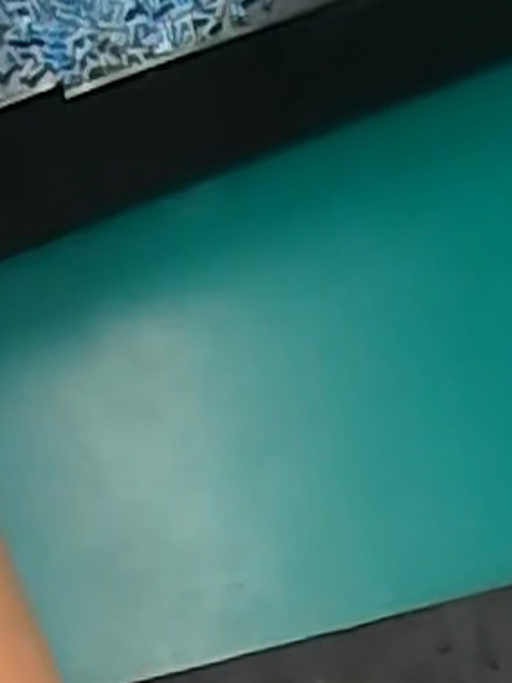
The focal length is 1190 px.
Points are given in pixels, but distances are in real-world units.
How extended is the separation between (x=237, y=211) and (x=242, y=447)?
76 millimetres

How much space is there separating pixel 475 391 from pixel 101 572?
0.356ft

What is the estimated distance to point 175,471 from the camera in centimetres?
29.8

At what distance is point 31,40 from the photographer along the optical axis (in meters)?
0.368

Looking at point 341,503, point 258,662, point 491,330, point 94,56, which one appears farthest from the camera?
point 94,56

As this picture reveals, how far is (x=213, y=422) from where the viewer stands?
0.308 metres

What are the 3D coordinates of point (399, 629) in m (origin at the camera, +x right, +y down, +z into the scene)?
(0.032, 0.064, 0.265)

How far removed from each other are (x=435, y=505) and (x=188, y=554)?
0.062 meters

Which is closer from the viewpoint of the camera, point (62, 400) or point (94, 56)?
point (62, 400)

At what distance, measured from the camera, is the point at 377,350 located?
320 mm

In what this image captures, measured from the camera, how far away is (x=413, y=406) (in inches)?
12.21

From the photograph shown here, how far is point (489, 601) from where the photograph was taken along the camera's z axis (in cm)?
26.8

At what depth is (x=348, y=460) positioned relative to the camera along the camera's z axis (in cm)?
30.1

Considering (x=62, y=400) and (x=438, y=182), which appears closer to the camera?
(x=62, y=400)

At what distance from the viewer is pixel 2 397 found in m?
0.312

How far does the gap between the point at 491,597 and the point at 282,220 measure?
12.7 cm

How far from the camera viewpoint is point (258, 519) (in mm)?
288

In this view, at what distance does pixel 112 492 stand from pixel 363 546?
0.205 feet

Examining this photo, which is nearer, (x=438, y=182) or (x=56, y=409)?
(x=56, y=409)

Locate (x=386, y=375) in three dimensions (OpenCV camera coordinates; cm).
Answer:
(3.5, 0.9, 31.6)

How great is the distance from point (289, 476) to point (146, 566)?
43mm

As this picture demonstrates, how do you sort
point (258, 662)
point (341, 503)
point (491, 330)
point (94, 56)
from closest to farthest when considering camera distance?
point (258, 662) < point (341, 503) < point (491, 330) < point (94, 56)

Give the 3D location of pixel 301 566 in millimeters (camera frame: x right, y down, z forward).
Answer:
(11, 54, 284)
